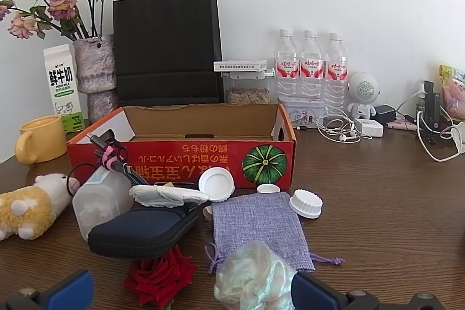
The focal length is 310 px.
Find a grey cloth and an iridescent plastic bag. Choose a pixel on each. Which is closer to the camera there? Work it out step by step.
Grey cloth: at (263, 218), depth: about 34.5 cm
Iridescent plastic bag: at (252, 285), depth: about 20.8 cm
Compare the depths: 20.8 < 34.5
Answer: iridescent plastic bag
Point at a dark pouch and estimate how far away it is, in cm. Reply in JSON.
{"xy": [145, 233], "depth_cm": 24.2}
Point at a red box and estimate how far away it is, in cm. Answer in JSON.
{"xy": [173, 144], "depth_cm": 40.8}
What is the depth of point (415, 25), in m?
0.574
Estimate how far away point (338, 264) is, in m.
0.280
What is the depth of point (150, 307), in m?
0.255
